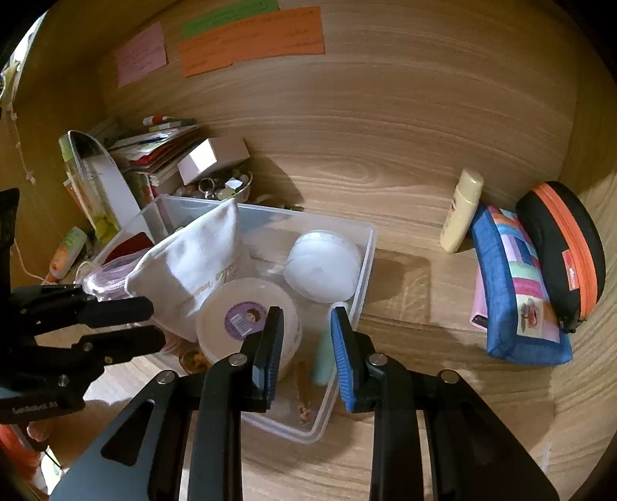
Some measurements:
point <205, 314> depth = 144 millimetres
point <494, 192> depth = 222 millimetres
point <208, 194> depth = 273 millimetres
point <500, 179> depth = 207 millimetres
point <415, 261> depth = 253 millimetres
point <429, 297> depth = 218 millimetres
